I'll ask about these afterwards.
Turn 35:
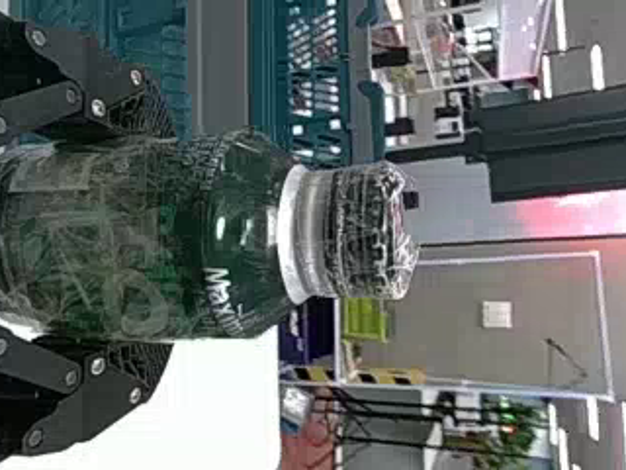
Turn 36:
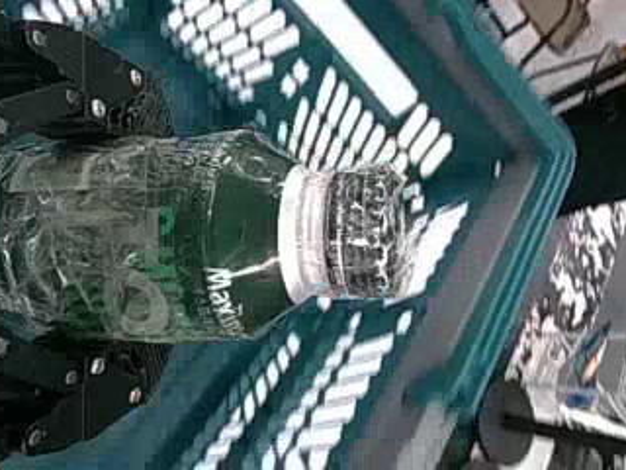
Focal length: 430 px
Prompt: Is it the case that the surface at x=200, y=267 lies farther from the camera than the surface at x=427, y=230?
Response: no

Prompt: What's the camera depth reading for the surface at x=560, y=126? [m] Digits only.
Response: 0.241

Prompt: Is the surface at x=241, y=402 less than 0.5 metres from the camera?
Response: yes

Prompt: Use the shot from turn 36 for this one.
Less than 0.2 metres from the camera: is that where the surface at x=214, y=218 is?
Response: yes

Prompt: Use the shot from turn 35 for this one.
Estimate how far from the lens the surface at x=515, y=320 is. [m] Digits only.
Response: 1.995

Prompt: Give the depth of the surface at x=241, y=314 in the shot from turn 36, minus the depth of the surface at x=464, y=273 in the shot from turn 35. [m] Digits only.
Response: -1.994

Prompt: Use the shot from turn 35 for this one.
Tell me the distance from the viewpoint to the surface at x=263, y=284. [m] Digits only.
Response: 0.123

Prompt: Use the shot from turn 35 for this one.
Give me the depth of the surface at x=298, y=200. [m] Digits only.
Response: 0.127

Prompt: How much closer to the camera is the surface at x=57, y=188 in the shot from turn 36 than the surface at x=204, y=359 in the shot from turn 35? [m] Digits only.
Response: 0.453

